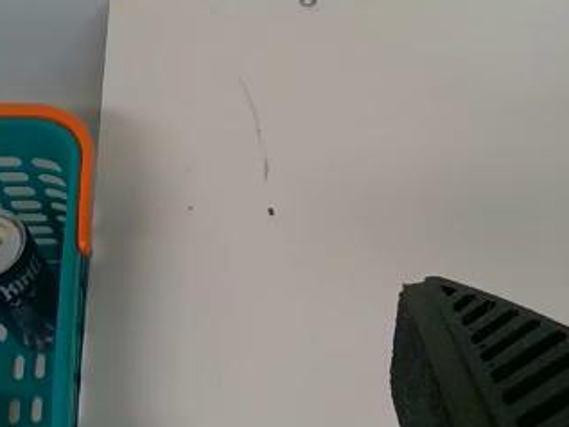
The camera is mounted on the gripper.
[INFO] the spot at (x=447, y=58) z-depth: 578 millimeters.
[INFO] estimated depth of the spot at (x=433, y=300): 112 millimeters.
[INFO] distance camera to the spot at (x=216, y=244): 494 millimeters.
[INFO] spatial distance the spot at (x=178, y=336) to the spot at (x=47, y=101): 372 millimeters.
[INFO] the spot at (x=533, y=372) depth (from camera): 93 millimeters.
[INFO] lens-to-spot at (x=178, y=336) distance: 461 millimeters.
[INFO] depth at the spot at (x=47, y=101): 720 millimeters.
